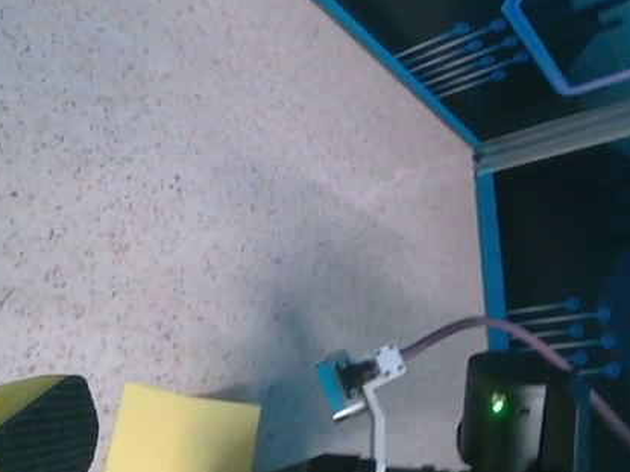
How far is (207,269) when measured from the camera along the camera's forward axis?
0.417 m

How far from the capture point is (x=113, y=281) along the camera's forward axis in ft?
1.178

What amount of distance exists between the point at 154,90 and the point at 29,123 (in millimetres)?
96

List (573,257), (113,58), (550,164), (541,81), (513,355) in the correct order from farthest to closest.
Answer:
(550,164)
(573,257)
(541,81)
(113,58)
(513,355)

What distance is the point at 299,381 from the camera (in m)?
0.469

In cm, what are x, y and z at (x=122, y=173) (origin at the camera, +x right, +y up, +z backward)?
(-11.9, 3.9, -37.7)

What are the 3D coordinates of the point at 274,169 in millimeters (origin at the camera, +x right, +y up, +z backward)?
(-33, 56, -493)

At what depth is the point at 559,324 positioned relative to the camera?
807 mm

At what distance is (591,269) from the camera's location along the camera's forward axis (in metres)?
0.800

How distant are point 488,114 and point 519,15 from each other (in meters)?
0.207

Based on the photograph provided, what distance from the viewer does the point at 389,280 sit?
603 millimetres

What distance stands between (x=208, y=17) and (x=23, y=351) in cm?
28.4

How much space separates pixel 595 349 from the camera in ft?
2.513

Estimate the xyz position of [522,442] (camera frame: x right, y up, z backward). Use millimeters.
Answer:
(116, -114, -327)

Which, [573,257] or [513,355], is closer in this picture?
[513,355]

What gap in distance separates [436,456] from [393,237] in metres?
0.225

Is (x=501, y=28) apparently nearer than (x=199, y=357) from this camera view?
No

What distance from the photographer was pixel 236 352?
1.391ft

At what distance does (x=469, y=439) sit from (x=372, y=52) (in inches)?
19.47

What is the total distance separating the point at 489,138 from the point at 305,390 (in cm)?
59.3

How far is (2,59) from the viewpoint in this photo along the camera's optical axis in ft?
1.082

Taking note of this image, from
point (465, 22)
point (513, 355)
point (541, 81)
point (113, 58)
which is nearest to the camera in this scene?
point (513, 355)

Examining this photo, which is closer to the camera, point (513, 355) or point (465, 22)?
point (513, 355)
